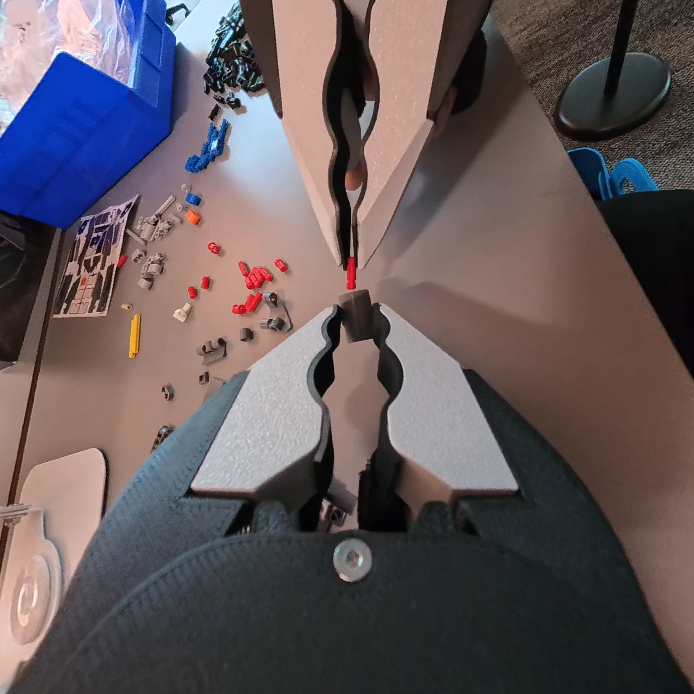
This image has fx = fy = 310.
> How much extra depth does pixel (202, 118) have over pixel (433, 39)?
~0.242 m.
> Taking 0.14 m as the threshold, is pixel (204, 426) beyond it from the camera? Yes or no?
No.
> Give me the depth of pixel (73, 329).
~0.390 m.
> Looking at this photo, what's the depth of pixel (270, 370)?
~0.095 m.
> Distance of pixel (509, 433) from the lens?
~0.074 m.
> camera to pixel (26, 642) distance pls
~0.264 m.
